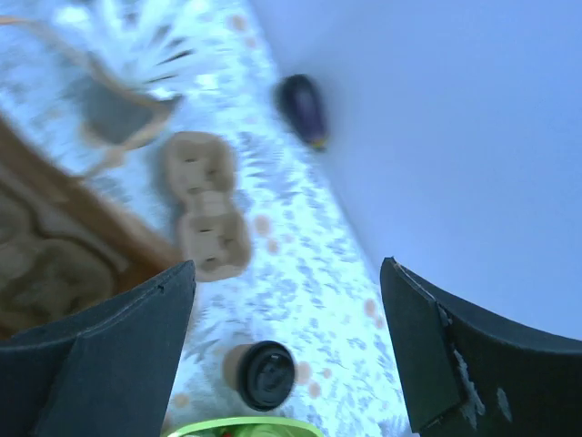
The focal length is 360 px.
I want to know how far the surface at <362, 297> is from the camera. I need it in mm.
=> 725 millimeters.
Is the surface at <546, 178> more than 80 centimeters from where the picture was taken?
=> No.
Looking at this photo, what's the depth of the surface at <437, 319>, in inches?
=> 3.6 inches.
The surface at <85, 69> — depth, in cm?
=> 50.3 centimeters.
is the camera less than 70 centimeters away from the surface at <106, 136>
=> Yes.
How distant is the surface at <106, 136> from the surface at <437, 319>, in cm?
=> 51.0 centimeters.
